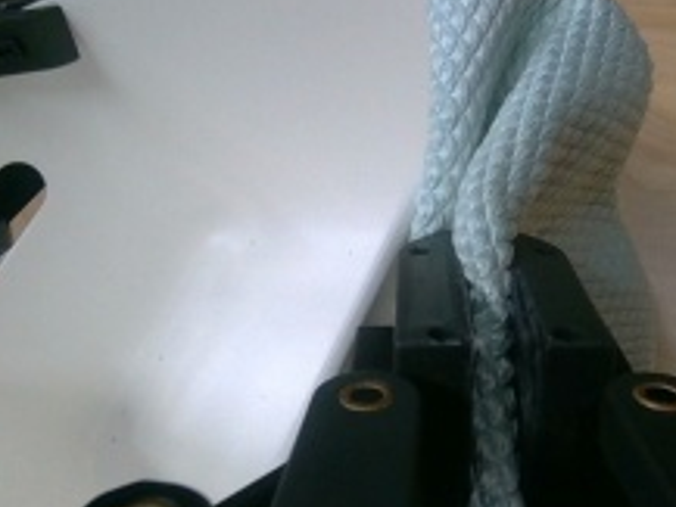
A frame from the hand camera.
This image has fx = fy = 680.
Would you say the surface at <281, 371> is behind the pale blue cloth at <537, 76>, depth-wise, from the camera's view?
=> Yep.
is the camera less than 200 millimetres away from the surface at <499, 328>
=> Yep.
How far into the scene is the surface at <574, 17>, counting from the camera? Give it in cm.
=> 11.7 centimetres.
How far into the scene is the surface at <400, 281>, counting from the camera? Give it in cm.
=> 9.2 centimetres.
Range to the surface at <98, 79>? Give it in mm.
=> 311 millimetres.
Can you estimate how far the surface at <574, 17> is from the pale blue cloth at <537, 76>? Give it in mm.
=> 16 millimetres.
